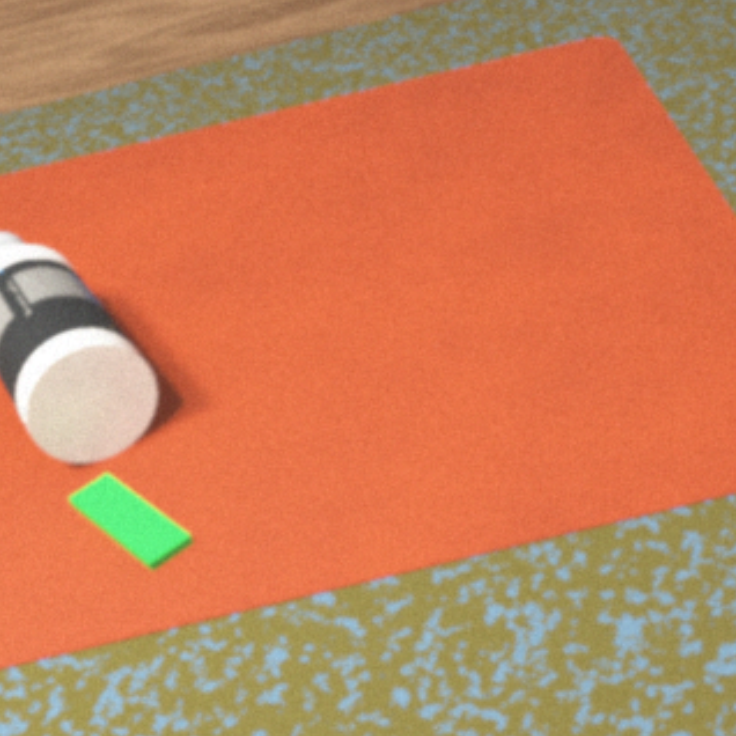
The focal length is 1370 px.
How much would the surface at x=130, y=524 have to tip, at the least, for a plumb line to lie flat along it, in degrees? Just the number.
90
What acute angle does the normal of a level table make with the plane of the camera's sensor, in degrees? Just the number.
33
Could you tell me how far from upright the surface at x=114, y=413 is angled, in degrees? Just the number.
0
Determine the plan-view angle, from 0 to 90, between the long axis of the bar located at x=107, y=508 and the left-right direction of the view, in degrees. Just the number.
50
